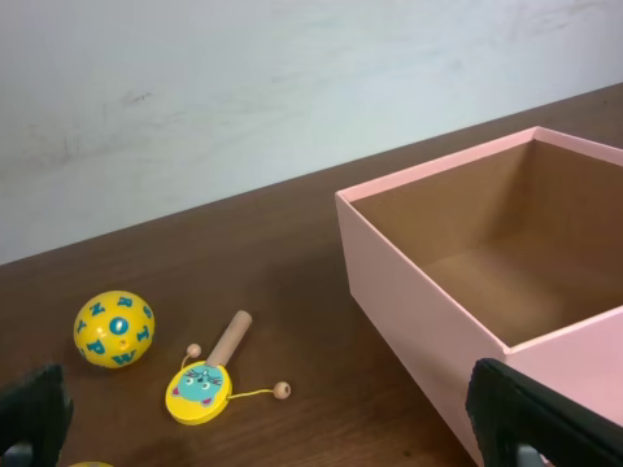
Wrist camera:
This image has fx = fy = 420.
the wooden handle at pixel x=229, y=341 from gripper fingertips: 0.256m
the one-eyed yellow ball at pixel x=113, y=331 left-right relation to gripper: left
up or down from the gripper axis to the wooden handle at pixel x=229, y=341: down
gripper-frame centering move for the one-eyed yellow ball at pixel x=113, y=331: left by 0.123m and down by 0.139m
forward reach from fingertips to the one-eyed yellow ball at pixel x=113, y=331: 0.190m
